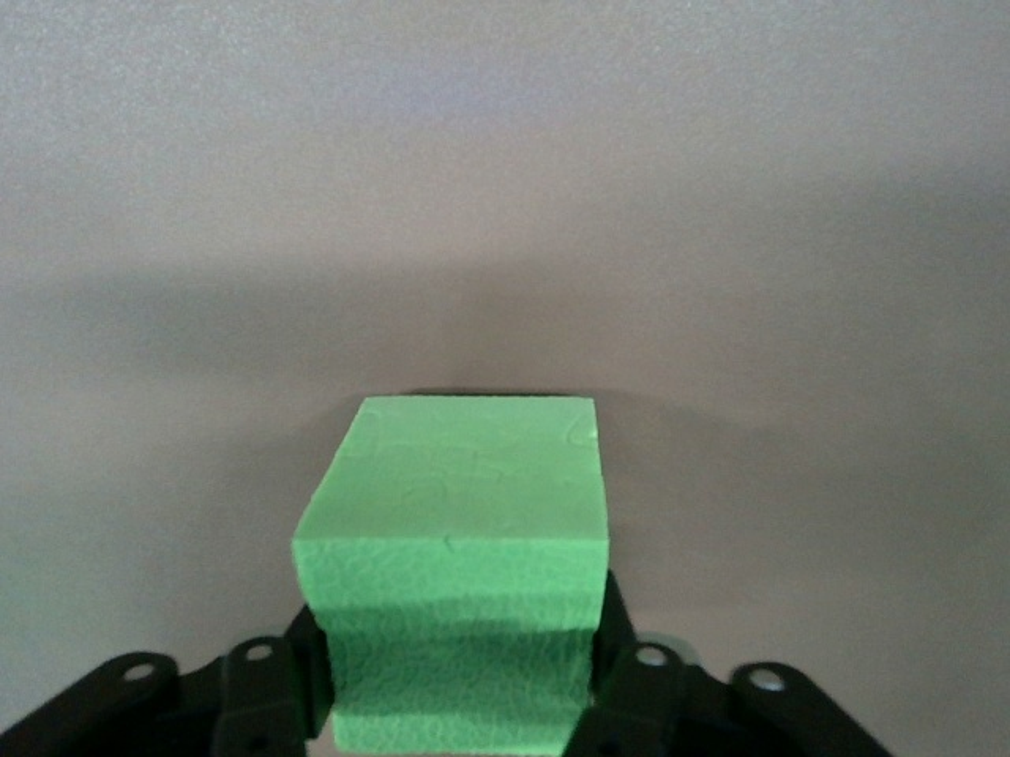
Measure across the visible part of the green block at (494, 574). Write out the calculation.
Actual span ≈ 5.8 cm
Opposite edges: (298, 573), (604, 576)
Span in the image = √((604 - 298)² + (576 - 573)²) = 306 px
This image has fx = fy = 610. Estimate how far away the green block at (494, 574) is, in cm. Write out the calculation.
Distance from the camera = focal length · actual span / span in the image = 610 · 5.8 / 306 = 11.6 cm
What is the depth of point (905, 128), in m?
0.141
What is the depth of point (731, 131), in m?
0.143
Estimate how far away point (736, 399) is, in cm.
17.0
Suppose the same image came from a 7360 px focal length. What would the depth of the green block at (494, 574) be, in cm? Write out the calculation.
Distance from the camera = focal length · actual span / span in the image = 7360 · 5.8 / 306 = 139.5 cm
